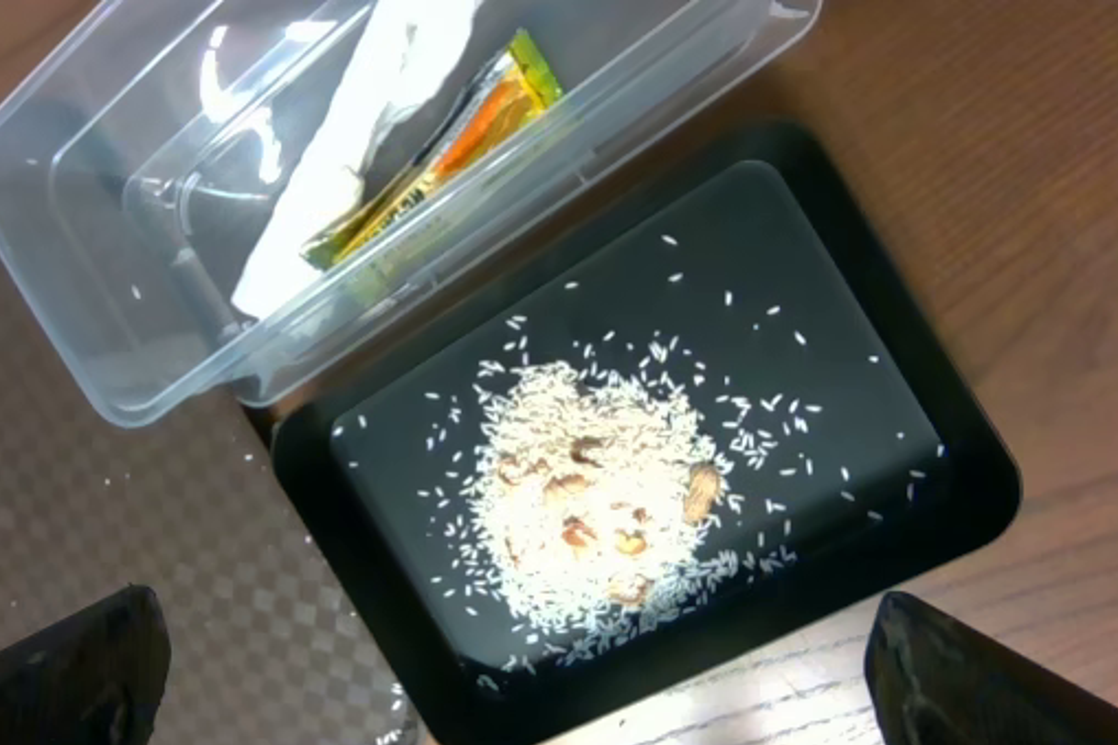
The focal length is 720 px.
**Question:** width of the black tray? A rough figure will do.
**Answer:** Approx. 20 centimetres

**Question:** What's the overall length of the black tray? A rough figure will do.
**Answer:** Approx. 28 centimetres

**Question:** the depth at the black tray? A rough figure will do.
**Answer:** Approx. 31 centimetres

